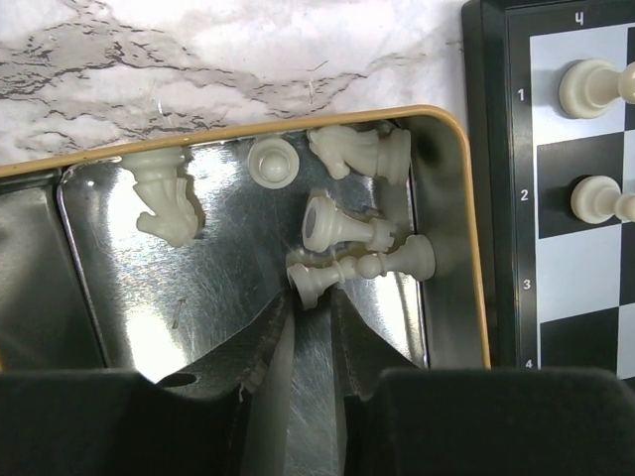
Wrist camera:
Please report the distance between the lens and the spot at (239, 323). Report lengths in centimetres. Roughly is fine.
Around 15 centimetres.
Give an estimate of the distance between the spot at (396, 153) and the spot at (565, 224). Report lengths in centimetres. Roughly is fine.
About 7 centimetres.
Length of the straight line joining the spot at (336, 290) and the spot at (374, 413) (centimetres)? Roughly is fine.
Straight line: 10 centimetres.
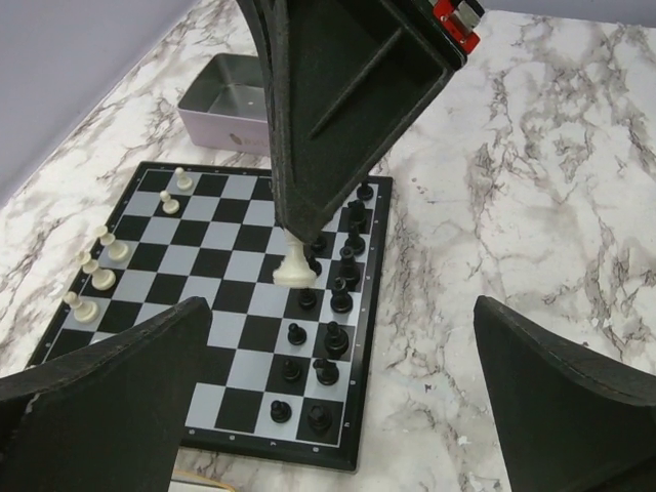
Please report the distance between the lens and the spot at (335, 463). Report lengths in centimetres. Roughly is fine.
Around 31 centimetres.
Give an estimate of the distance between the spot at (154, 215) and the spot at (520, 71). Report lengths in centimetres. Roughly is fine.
About 49 centimetres.
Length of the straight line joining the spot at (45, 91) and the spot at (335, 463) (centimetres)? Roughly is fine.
Straight line: 54 centimetres.
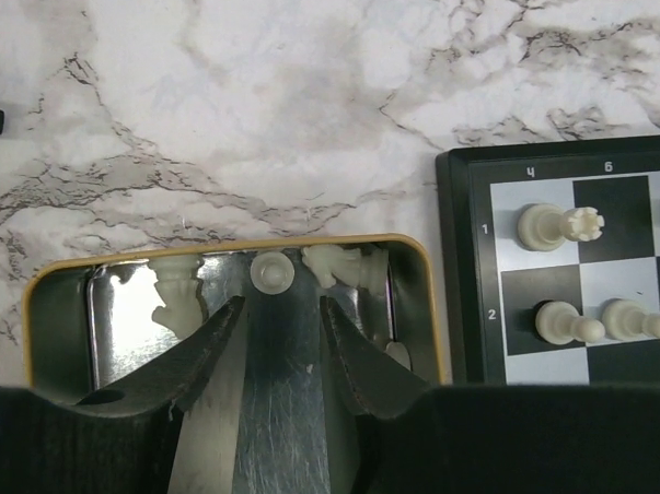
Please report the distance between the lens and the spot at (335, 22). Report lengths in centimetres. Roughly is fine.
Around 19 centimetres.
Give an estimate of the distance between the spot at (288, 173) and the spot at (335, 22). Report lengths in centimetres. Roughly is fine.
About 6 centimetres.
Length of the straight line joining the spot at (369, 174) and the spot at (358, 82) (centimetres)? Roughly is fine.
Straight line: 4 centimetres.
